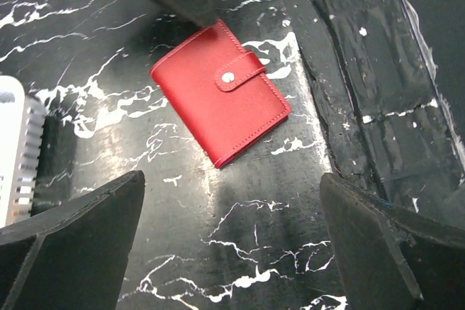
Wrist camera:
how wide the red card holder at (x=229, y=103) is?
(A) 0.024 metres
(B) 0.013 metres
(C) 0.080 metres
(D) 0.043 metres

C

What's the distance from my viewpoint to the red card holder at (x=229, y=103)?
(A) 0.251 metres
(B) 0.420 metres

A

